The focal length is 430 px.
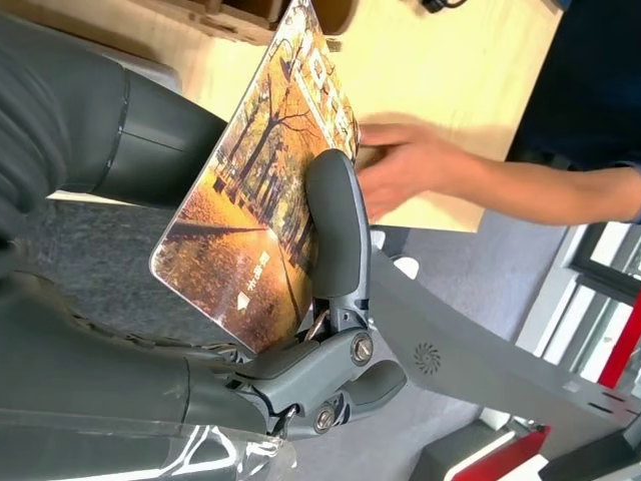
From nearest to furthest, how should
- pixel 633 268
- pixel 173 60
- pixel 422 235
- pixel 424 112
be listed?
1. pixel 173 60
2. pixel 424 112
3. pixel 422 235
4. pixel 633 268

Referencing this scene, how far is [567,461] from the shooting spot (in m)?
0.88

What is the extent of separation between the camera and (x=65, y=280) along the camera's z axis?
40.68 inches

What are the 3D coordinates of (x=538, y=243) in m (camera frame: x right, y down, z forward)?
(1.352, 0.016, 2.675)

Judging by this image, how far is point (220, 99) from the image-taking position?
0.952 feet

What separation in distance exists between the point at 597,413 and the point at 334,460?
71.14 inches

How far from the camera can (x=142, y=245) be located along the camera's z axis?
1.12 metres

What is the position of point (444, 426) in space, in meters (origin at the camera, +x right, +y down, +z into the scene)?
(0.914, 1.375, 3.162)

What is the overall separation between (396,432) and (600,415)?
2.03 metres

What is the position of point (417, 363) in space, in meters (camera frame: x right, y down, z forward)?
(0.277, 0.353, 1.234)

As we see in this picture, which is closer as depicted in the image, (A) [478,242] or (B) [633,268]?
(A) [478,242]

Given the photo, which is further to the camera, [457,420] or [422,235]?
[457,420]

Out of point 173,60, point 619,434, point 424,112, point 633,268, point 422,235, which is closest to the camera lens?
point 173,60

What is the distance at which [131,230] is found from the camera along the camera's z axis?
42.46 inches

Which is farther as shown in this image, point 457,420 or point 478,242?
point 457,420

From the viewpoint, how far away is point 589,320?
3.01m

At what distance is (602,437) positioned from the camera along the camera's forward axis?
857 millimetres

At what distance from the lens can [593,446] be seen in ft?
2.80

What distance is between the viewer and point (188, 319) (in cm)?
132.4

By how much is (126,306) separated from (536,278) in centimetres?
264.9

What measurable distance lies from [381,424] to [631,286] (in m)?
1.88

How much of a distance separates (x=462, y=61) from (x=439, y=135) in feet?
0.24
